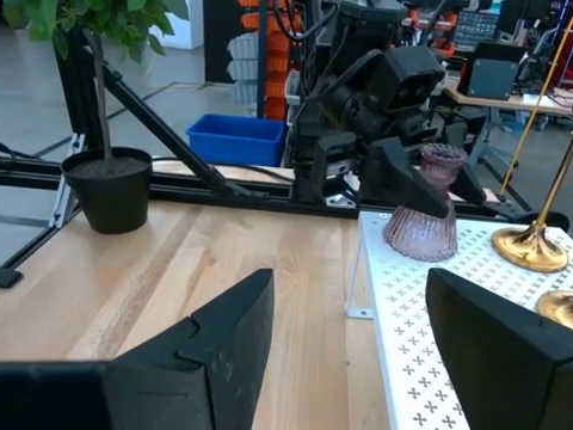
> Which is more close to camera, point x=253, y=48 or point x=301, y=335? Reply in plain English.
Between point x=301, y=335 and point x=253, y=48, the nearer to the camera turns out to be point x=301, y=335.
> how far apart point x=204, y=272 and point x=253, y=48
Answer in centimeters. Reply in plain English.
Point x=204, y=272 and point x=253, y=48 sit about 233 centimetres from each other.
> Give me the depth of point x=244, y=139. Answer in centimeters. Reply in plain English.
The camera sees point x=244, y=139 at a depth of 225 centimetres.
> distance from point x=244, y=139 to point x=494, y=147, in centimeters? Reply in plain English.
Going straight from point x=244, y=139 to point x=494, y=147 covers 236 centimetres.
> Let me know the depth of point x=204, y=272. Answer in centimeters. Reply in plain English.
Looking through the camera, point x=204, y=272 is about 52 centimetres away.
> Is point x=494, y=147 in excess of 530 centimetres from the lens? (Y/N)
N
